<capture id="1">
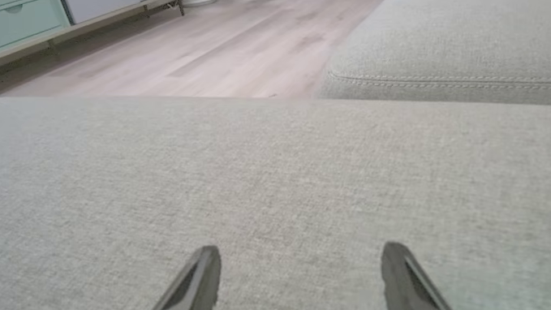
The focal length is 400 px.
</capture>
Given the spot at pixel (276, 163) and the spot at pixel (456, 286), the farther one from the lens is the spot at pixel (276, 163).
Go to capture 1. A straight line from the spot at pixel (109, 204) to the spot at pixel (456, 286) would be 14.1 cm long.
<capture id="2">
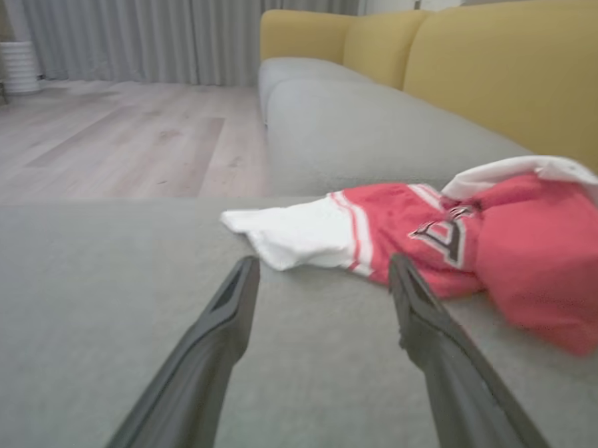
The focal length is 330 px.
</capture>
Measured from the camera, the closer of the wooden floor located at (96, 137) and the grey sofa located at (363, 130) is the grey sofa.
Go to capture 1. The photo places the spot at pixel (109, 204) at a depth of 17.4 cm.
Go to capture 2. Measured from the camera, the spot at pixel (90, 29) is 305.5 cm away.
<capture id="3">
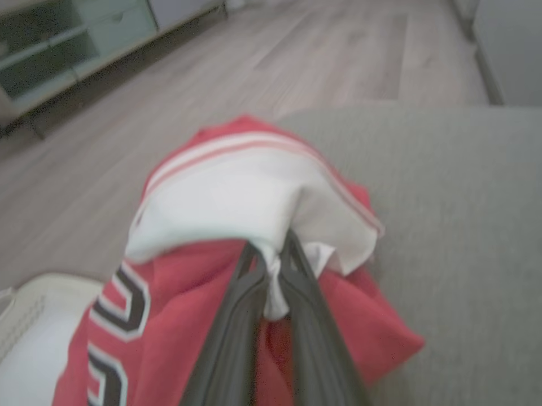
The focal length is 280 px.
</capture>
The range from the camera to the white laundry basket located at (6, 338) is 45.2 cm.
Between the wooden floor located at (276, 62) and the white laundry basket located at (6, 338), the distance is 150.9 cm.
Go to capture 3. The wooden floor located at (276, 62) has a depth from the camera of 148.6 cm.
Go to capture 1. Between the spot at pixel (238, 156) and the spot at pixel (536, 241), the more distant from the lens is the spot at pixel (238, 156).
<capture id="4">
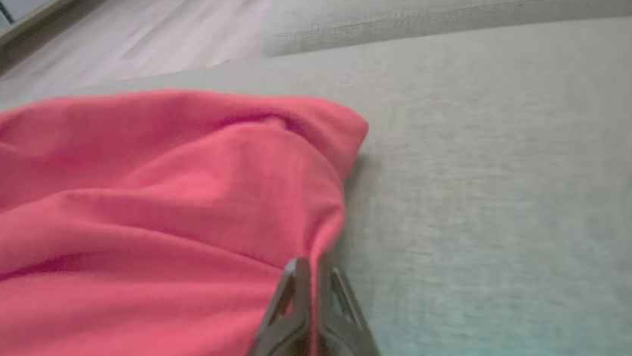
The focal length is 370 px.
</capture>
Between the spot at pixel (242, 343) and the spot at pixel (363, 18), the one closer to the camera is the spot at pixel (242, 343).
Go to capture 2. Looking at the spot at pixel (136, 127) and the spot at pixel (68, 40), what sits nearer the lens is the spot at pixel (136, 127).
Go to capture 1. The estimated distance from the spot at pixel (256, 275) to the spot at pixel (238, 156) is 8.8 cm.
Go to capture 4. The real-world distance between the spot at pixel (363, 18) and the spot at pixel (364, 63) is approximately 21.0 cm.
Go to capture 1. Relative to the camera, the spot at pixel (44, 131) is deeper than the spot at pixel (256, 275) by 16.2 cm.
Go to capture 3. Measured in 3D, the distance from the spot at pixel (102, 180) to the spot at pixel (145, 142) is 23.3 cm.
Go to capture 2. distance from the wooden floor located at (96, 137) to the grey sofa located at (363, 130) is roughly 156.9 cm
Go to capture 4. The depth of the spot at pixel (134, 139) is 13.3 cm.
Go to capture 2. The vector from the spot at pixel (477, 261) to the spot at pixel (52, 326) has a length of 24.9 cm.
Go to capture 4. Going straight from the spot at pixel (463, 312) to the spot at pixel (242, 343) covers 6.1 cm.
